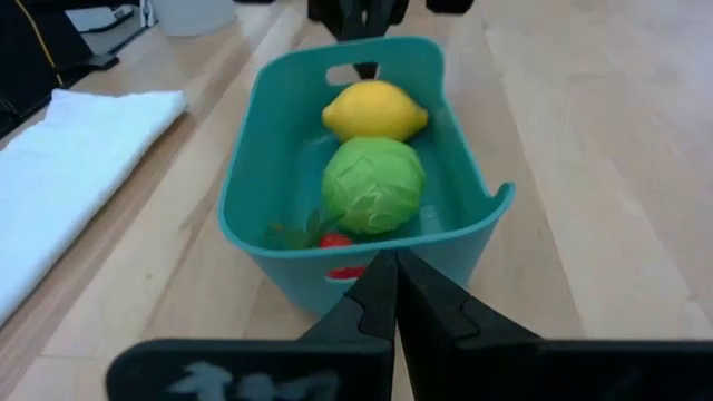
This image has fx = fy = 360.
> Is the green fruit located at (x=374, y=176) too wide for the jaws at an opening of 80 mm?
No.
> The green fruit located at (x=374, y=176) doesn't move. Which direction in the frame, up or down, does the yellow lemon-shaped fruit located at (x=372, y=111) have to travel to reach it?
down
